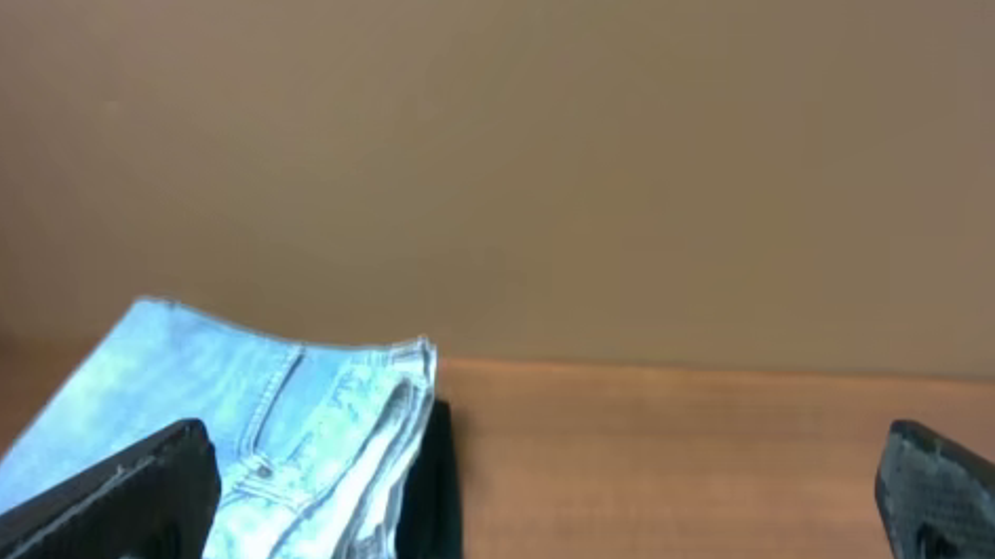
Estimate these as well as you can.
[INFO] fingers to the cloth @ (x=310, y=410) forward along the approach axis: 284 millimetres
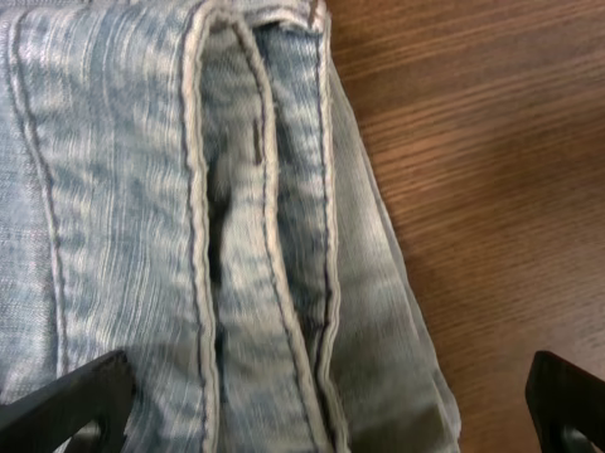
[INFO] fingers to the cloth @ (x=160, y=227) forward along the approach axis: 26 millimetres
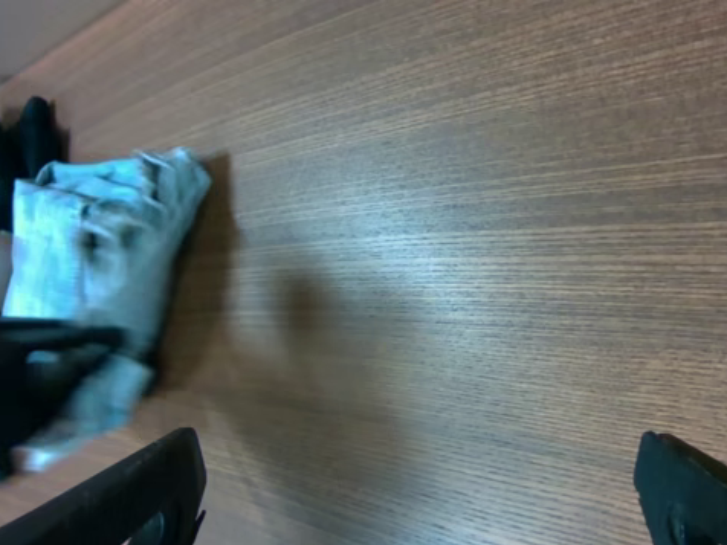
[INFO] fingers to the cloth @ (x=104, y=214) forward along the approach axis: 230 millimetres
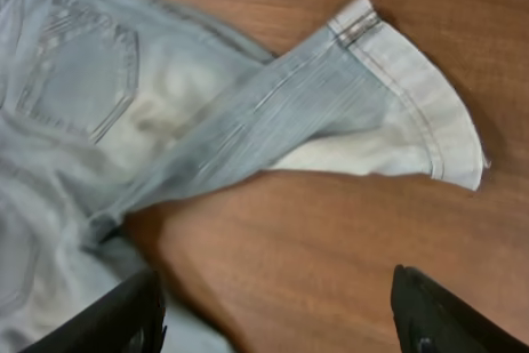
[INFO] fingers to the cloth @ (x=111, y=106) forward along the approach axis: 267 millimetres
